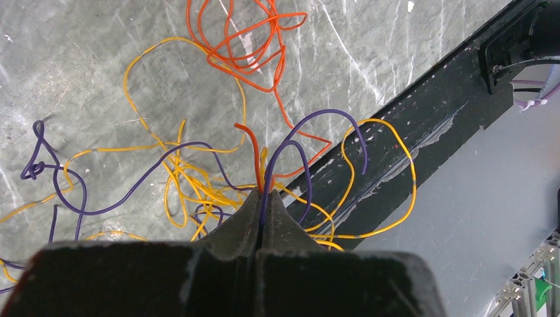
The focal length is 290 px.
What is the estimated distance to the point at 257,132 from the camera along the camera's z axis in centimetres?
25.0

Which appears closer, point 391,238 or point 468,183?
point 391,238

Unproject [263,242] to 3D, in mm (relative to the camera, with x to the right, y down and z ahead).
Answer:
(-4, 23, 81)

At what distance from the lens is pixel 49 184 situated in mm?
195

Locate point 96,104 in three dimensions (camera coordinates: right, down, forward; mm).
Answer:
(-126, -38, 194)

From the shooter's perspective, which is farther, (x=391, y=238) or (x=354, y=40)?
(x=391, y=238)

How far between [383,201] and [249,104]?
20.0 centimetres

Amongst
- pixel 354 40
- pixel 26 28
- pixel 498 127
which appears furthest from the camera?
pixel 498 127

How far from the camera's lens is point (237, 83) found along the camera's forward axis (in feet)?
0.758

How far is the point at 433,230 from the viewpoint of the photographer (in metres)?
0.400

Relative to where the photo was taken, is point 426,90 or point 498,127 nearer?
point 426,90

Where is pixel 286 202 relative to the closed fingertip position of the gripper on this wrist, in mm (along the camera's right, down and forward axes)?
(13, 24, 134)

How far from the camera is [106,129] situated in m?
0.200

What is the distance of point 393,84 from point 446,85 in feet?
0.278

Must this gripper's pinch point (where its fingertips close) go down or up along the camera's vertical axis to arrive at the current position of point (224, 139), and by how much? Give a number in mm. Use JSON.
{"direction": "up", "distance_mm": 35}

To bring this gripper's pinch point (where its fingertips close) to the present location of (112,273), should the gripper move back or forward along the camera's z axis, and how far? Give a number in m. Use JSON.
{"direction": "back", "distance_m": 0.118}

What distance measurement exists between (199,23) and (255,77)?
5.8cm

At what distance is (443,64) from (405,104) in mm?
74

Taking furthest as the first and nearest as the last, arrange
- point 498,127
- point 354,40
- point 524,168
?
point 524,168, point 498,127, point 354,40

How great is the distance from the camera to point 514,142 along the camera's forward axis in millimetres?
430

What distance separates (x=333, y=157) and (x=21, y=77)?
0.822 ft

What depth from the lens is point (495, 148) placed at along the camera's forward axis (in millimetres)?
412

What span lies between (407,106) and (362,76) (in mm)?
74

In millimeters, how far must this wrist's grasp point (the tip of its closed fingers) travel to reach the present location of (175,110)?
113

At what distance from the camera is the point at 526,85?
1.320ft

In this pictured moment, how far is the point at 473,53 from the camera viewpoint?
13.42 inches

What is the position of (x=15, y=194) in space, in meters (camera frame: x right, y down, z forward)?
(-0.176, 0.023, 0.188)
